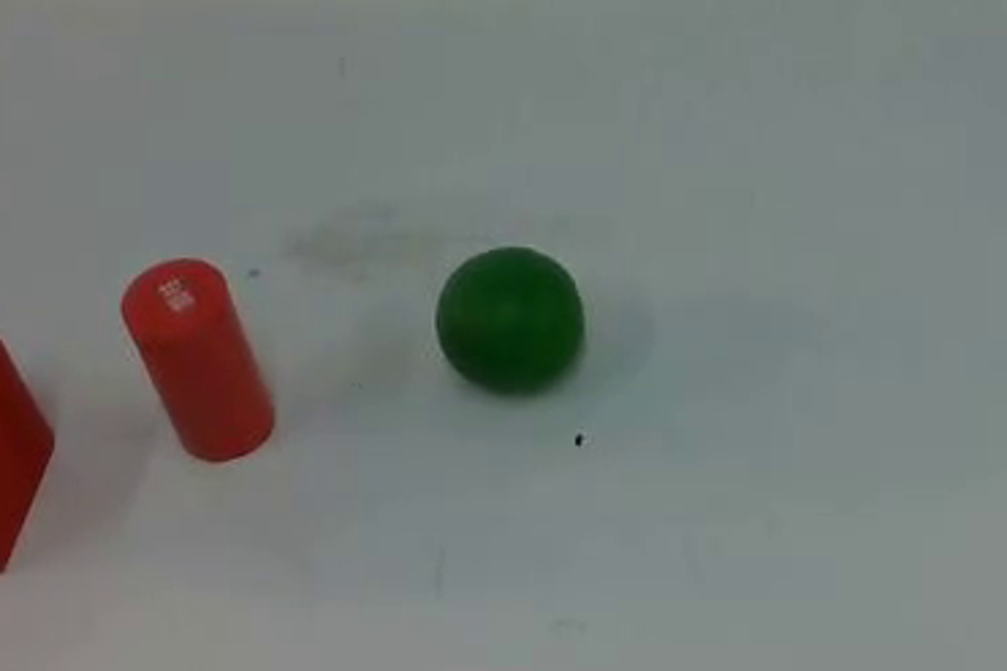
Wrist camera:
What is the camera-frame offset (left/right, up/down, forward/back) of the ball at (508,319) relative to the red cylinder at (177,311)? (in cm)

Right by 9 cm / down by 0 cm / forward by 3 cm

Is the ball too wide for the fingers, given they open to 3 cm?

Yes

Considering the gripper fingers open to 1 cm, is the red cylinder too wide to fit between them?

Yes

